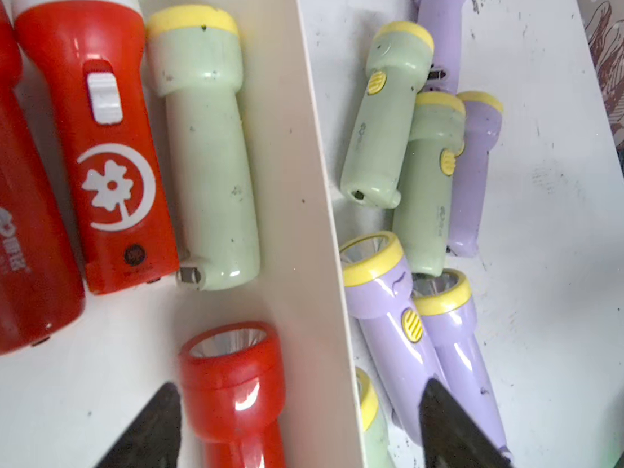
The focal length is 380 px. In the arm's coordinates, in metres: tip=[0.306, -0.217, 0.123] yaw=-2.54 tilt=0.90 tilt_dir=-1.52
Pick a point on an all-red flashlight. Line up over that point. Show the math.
All-red flashlight: pixel (231, 360)
Where the gripper would land: (195, 353)
Offset right in the image: about 0.011 m
Offset up in the image: about -0.002 m
Image right, in the arm's axes = (cos(yaw), sin(yaw)) = (cos(-2.54), sin(-2.54)) = (-0.824, -0.566)
Image up, in the arm's axes = (-sin(yaw), cos(yaw)) = (0.566, -0.824)
Move = offset right * image right + offset up * image up = 0.011 * (-0.824, -0.566) + (-0.002) * (0.566, -0.824) = (-0.010, -0.005) m
Target = tip + move = (0.306, -0.217) + (-0.010, -0.005) = (0.296, -0.222) m
Distance to move = sqrt((-0.010)^2 + (-0.005)^2) = 0.011 m
Already lined up (within 0.02 m)? 0.011 < 0.02, so yes
